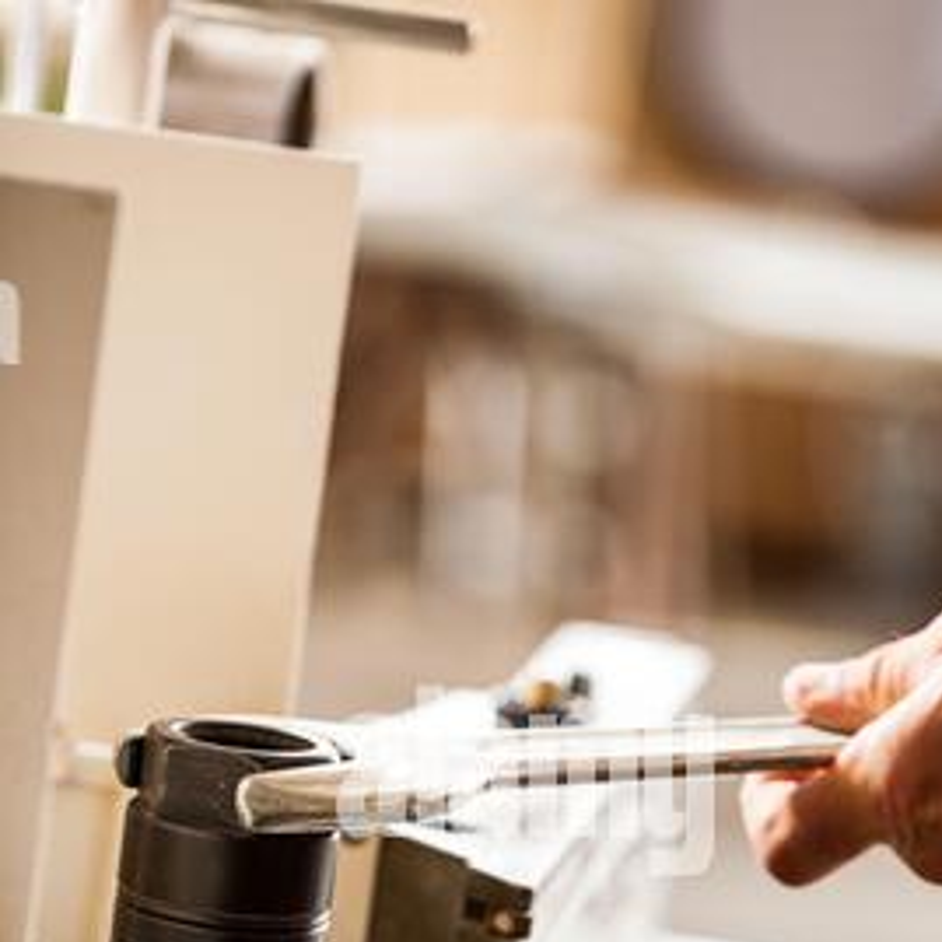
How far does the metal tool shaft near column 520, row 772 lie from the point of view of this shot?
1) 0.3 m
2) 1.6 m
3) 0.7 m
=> 2
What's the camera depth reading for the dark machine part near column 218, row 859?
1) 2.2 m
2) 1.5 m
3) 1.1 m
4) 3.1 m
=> 2
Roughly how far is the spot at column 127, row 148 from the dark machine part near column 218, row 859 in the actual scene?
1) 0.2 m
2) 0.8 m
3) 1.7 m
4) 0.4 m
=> 4
